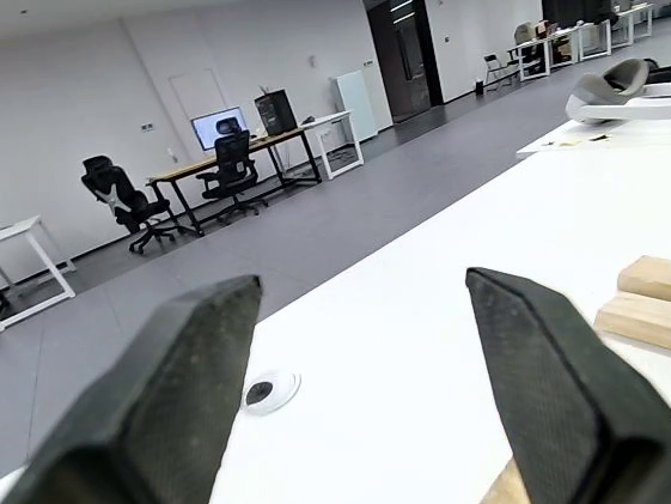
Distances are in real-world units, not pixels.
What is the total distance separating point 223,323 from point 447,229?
55.8 cm

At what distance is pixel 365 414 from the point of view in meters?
0.299

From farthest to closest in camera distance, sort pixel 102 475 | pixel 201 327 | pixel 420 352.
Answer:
1. pixel 420 352
2. pixel 201 327
3. pixel 102 475

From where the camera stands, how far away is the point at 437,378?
315mm

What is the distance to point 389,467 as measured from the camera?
251 millimetres

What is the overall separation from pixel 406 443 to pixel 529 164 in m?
0.715

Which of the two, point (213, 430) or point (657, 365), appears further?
point (657, 365)

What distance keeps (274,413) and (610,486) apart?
0.316 meters

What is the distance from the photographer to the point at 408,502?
0.227 metres

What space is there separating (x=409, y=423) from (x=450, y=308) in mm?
158

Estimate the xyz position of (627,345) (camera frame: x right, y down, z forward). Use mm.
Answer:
(232, 74, 283)

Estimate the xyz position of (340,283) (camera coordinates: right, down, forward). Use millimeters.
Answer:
(7, 46, 528)

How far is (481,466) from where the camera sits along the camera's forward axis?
0.770 feet

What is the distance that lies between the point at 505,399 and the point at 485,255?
0.441 meters

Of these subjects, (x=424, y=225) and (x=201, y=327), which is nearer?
(x=201, y=327)

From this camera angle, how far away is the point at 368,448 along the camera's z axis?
0.270m

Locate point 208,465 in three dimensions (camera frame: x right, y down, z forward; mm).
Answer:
(-25, 42, 70)

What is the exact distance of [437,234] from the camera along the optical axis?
0.591 metres

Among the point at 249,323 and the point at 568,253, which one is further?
the point at 568,253

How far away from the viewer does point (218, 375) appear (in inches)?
2.95

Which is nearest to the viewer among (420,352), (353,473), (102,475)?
(102,475)

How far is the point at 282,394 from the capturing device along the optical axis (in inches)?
13.66

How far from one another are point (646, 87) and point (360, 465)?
104.1cm
